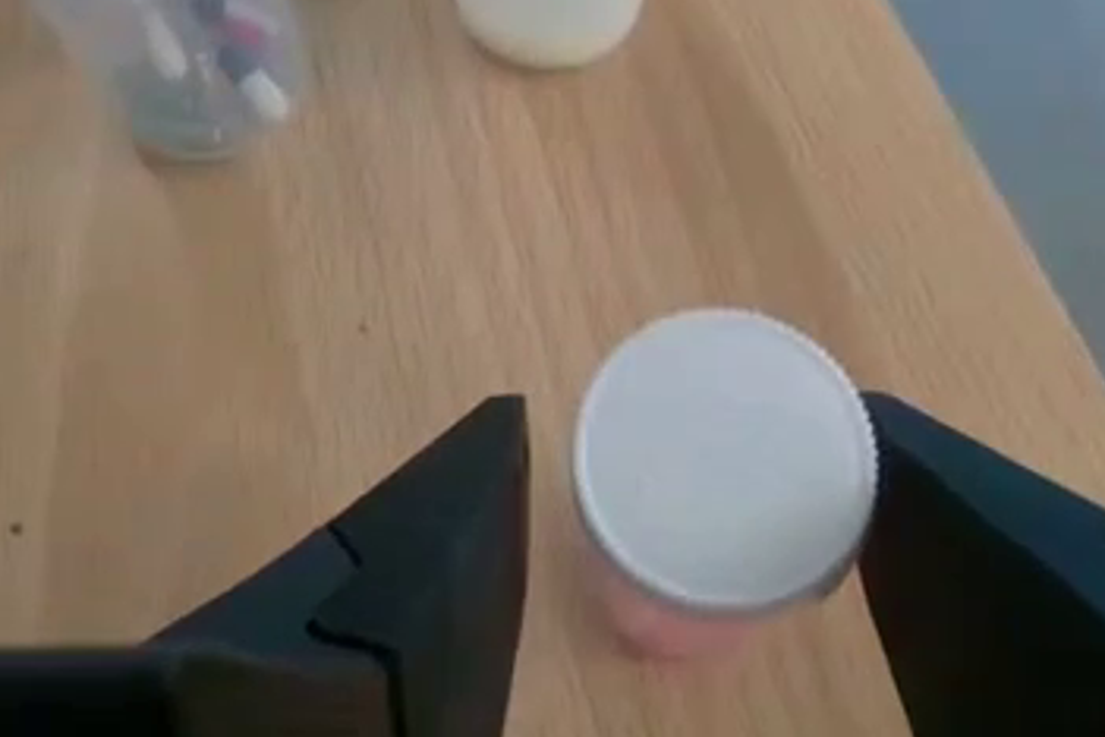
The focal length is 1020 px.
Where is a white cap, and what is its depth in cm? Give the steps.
Pixel: (722, 445)
Edges: (724, 310), (724, 612)
Apparent span = 612 - 310 = 302 px
Real span ≈ 2.6 cm
Distance = focal length * real span / apparent span = 1020 * 2.6 / 302 = 8.8 cm
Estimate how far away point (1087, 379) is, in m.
0.16
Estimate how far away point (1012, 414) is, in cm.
15.3
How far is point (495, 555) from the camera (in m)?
0.08
